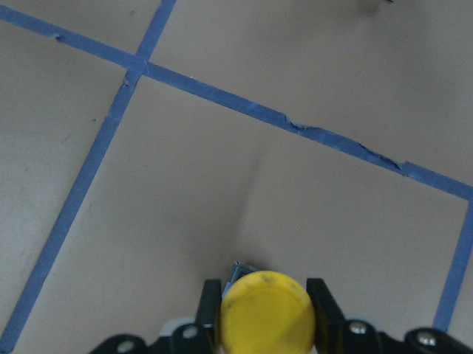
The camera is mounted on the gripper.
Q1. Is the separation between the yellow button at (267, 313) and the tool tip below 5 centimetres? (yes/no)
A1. yes

